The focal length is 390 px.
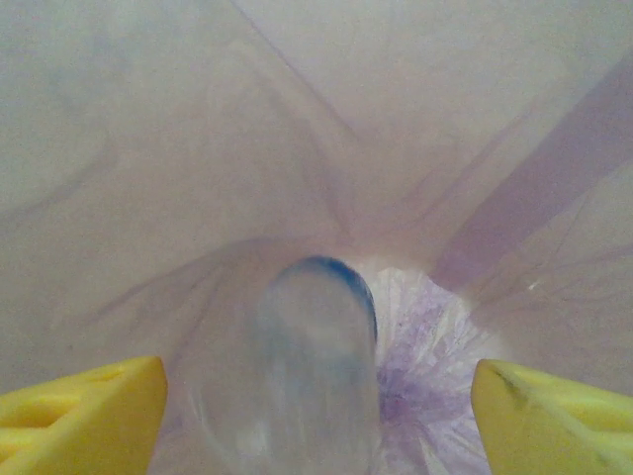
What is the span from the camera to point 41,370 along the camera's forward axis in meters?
0.303

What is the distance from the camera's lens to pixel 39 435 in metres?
0.059

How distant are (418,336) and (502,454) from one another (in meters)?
0.219

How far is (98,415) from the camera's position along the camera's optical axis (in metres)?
0.067

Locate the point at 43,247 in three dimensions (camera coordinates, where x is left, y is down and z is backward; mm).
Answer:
(239, 9, -339)

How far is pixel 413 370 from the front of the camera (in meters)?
0.288

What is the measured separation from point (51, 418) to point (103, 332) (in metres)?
0.278

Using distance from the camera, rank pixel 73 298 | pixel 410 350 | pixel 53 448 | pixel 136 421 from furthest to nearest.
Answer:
pixel 73 298
pixel 410 350
pixel 136 421
pixel 53 448

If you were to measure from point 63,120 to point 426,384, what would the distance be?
1.150ft

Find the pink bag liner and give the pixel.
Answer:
(297, 148)

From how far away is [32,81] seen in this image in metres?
0.291

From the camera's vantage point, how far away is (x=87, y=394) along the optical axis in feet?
0.233

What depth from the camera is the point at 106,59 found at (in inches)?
11.51

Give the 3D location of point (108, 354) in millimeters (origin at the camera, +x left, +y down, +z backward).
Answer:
(167, 95, -312)

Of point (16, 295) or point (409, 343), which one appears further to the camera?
point (16, 295)

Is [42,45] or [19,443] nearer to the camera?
[19,443]

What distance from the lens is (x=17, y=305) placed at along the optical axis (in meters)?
0.323

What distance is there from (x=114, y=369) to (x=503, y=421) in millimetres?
83
